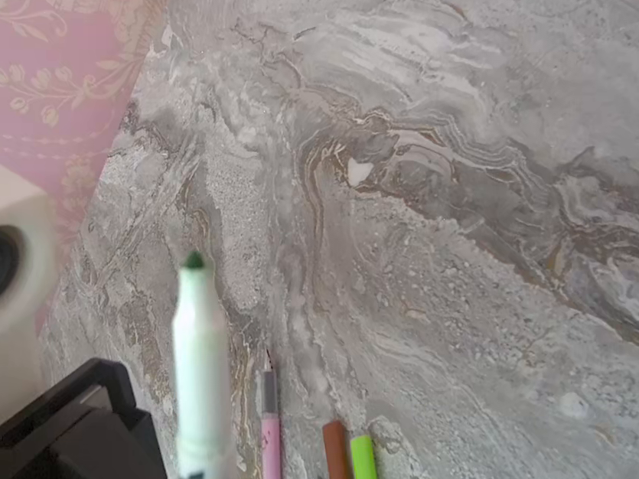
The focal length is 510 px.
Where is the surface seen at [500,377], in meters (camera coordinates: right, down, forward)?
(0.085, 0.064, 0.283)

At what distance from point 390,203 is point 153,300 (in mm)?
246

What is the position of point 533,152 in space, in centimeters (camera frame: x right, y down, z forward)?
(10.8, -4.4, 30.5)

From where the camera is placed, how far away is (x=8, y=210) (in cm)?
9.5

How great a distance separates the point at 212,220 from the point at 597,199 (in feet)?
0.917

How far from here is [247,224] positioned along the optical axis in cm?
42.1

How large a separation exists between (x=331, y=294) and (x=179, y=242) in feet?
0.597

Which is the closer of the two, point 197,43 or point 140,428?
point 140,428

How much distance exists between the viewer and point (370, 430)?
0.313 m

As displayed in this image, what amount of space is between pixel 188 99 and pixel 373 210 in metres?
0.272

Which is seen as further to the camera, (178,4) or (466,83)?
(178,4)

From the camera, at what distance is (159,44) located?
1.980 ft

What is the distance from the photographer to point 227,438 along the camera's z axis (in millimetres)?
86

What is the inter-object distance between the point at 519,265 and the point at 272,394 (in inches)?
6.64

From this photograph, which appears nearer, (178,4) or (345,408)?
(345,408)

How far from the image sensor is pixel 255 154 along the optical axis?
0.440 meters

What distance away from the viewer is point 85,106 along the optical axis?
640mm

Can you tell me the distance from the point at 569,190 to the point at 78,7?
0.587 metres

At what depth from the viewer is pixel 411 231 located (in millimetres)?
334

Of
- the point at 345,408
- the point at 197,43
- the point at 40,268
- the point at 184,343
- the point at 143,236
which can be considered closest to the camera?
the point at 184,343

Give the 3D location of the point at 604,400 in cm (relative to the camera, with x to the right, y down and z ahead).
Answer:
(11.8, 6.5, 25.7)

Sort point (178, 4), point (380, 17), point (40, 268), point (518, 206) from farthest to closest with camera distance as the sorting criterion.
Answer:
1. point (178, 4)
2. point (380, 17)
3. point (518, 206)
4. point (40, 268)

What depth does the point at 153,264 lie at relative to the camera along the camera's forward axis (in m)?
0.485
